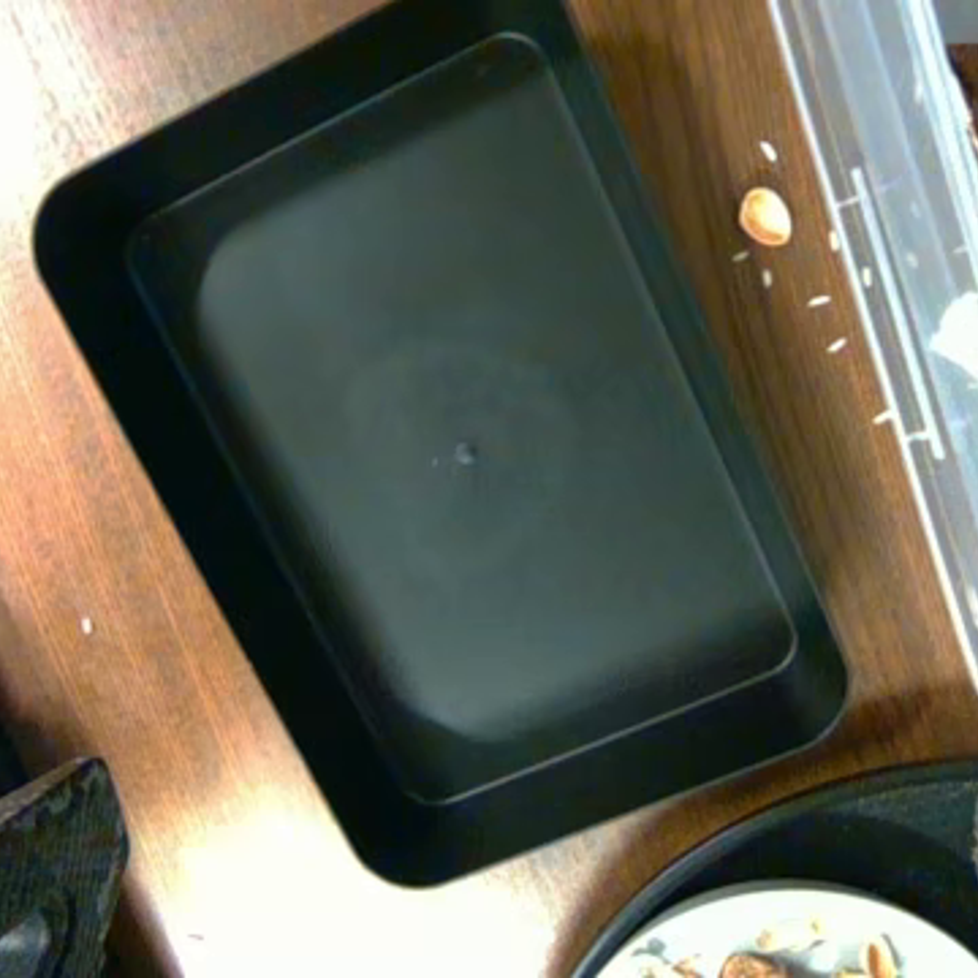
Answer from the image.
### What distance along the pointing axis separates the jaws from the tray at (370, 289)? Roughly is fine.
The approach-axis offset between the TCP and the tray at (370, 289) is 24 cm.

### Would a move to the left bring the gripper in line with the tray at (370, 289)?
Yes

